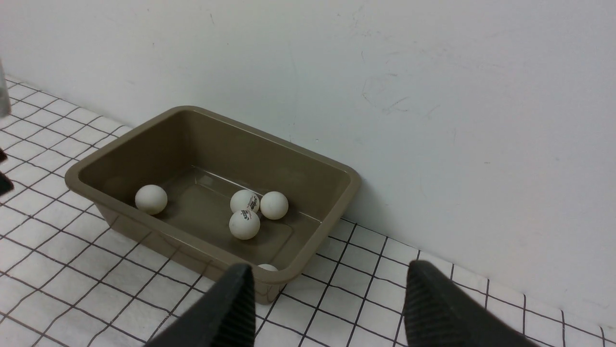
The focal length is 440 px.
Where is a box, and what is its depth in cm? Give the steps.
Position in the image: (217, 116)
Opposite edges: (174, 260), (240, 123)
Span in pixels = √((240 - 174)² + (260 - 123)²) = 152 px
Physical span ≈ 21.0 cm
Distance from the camera = focal length × physical span / span in pixels = 440 × 21.0 / 152 = 60.8 cm
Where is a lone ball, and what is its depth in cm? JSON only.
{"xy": [151, 198], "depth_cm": 57.0}
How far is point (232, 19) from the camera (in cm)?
54.2
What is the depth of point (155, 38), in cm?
61.2
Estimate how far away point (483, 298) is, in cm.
56.1
